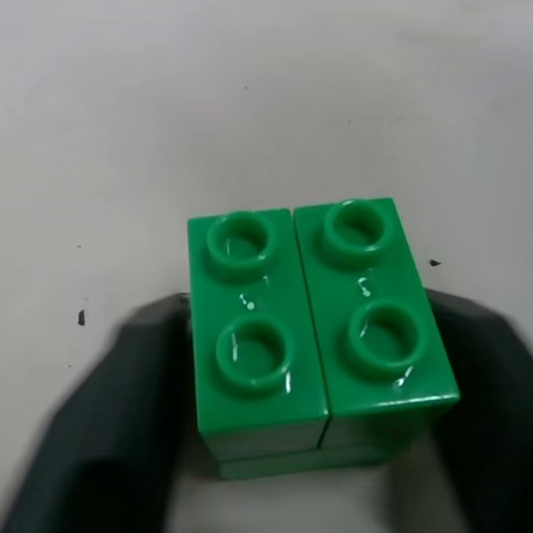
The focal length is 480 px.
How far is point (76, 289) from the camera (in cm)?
10.8
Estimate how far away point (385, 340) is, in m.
0.072
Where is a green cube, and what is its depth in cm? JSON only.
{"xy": [261, 395], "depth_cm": 6.7}
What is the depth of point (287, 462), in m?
0.081
